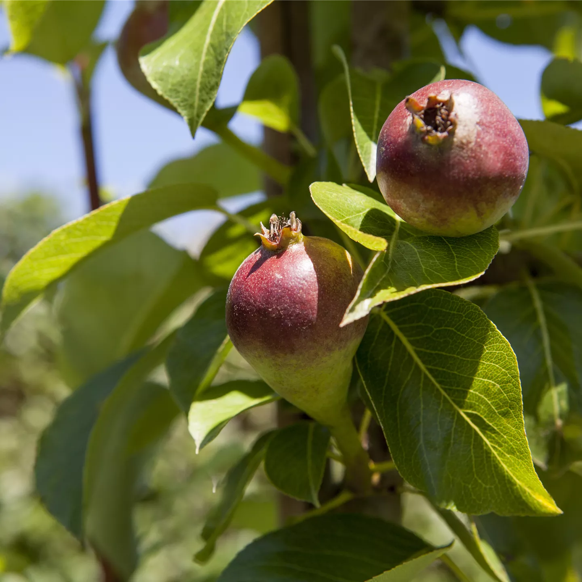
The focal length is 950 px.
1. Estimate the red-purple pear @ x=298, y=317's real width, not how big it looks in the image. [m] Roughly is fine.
Best guess: 0.03 m.
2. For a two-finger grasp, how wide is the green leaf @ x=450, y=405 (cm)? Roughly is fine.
About 3 cm.
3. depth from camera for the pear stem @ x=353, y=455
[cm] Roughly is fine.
27 cm or so.
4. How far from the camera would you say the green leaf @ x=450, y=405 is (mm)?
Its depth is about 225 mm.
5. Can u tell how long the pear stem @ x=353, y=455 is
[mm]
around 25 mm
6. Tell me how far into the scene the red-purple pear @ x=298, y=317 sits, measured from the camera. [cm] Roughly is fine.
21 cm, roughly.
